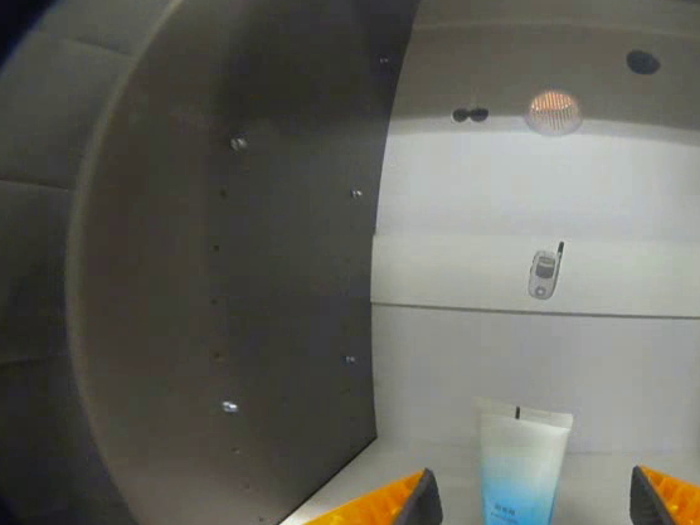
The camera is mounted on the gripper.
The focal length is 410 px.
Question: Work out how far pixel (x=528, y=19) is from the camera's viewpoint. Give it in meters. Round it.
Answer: 0.36m

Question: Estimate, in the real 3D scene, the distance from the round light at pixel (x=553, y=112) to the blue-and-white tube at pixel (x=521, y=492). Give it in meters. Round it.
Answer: 0.36m

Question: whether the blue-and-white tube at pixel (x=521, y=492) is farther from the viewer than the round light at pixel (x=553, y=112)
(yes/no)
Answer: No

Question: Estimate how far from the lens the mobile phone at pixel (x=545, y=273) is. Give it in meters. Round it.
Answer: 0.32m

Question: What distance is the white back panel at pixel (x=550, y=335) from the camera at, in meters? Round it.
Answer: 0.31m

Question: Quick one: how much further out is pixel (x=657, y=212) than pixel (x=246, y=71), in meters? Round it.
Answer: 0.06m

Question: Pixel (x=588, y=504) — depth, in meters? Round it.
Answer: 0.22m

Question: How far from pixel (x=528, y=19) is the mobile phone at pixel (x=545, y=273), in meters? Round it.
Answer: 0.33m

